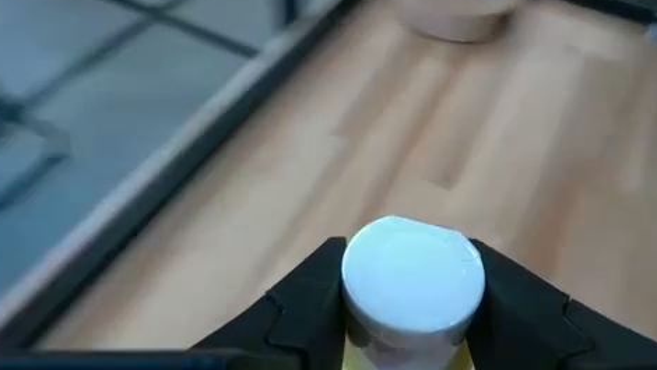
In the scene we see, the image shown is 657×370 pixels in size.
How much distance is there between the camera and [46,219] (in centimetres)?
137.2

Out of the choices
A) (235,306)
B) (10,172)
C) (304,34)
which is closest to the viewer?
(235,306)

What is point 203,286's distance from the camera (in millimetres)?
316

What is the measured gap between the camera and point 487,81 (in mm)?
435

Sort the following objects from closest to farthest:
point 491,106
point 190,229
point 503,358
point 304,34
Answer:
1. point 503,358
2. point 190,229
3. point 491,106
4. point 304,34

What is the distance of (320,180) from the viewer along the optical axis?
368 mm

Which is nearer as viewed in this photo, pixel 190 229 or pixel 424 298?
pixel 424 298

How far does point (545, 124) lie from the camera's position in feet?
1.305

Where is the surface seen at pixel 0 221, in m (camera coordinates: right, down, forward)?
(-0.949, 0.106, 1.380)

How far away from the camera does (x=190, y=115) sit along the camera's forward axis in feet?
5.302

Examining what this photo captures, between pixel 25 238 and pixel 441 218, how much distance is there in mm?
1374

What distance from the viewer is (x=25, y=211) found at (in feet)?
4.584

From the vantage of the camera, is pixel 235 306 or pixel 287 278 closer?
pixel 287 278

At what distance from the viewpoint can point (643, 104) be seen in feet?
1.348

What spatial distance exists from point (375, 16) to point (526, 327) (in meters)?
0.485

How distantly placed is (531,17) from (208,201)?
0.407 meters

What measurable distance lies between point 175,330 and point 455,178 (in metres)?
0.235

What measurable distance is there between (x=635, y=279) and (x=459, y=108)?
0.661ft

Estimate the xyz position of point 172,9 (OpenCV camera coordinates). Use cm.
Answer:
(-67.6, -77.0, 203.4)

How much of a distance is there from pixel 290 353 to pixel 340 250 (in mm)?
42

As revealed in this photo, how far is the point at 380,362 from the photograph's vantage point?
8.6cm

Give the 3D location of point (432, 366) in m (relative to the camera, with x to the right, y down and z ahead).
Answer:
(0.021, 0.036, 0.087)

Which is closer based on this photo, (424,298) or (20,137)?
(424,298)
